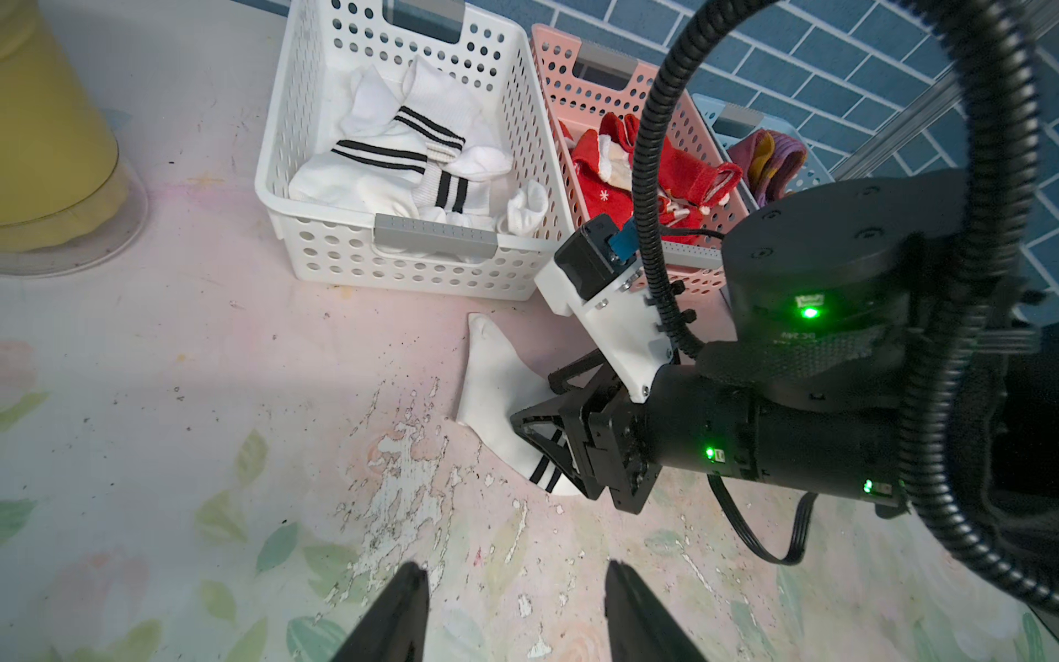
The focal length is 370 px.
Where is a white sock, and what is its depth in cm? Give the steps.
Pixel: (505, 387)
Edges: (482, 442), (547, 384)
Size in pixels = √((547 − 482)² + (442 − 384)²) = 87 px
Physical size ≈ 7.3 cm
Distance from the camera = focal length × physical size ÷ size in pixels = 370 × 7.3 ÷ 87 = 31.0 cm
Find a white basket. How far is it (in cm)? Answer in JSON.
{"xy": [329, 235], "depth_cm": 24.4}
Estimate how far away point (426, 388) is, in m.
0.282
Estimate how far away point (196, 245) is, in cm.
27.1
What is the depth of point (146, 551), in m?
0.195
